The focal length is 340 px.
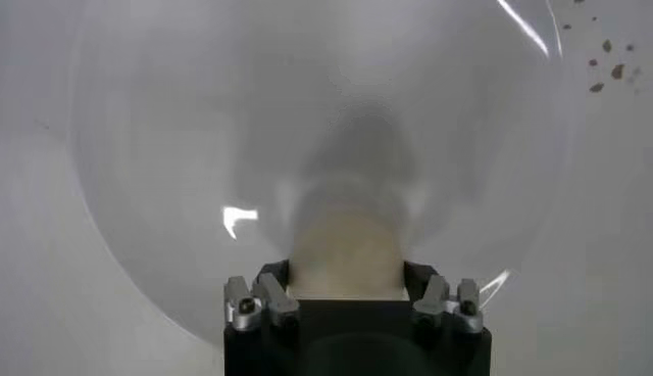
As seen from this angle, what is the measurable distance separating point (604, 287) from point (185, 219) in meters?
0.329

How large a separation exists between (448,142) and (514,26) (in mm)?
88

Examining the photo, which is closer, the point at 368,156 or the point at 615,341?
the point at 368,156

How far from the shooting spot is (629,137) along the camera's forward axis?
252mm

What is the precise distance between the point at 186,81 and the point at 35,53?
101 mm

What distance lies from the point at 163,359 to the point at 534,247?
11.64 inches

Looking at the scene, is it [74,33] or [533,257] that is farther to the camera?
[533,257]

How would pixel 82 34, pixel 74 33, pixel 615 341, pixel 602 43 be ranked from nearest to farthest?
pixel 82 34 → pixel 74 33 → pixel 602 43 → pixel 615 341

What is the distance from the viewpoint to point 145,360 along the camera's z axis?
249 mm

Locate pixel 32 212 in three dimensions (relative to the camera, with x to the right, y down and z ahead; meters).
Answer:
(-0.207, 0.016, 0.230)

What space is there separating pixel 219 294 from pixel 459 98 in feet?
0.719

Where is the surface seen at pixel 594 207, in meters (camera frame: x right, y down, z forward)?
(0.205, 0.014, 0.258)

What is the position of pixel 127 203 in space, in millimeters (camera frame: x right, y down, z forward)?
(-133, 9, 217)

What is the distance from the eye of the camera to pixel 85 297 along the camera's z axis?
0.240 metres

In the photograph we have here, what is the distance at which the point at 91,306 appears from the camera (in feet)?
0.790

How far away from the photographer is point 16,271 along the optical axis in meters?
0.234

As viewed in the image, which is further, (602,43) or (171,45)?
(602,43)

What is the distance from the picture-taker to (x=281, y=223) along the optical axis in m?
0.241

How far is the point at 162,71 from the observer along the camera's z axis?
215mm

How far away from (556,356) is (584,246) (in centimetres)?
9.3

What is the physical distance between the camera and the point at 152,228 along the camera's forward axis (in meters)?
0.223

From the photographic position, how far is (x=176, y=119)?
0.222m

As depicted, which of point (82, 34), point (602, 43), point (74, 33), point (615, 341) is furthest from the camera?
point (615, 341)
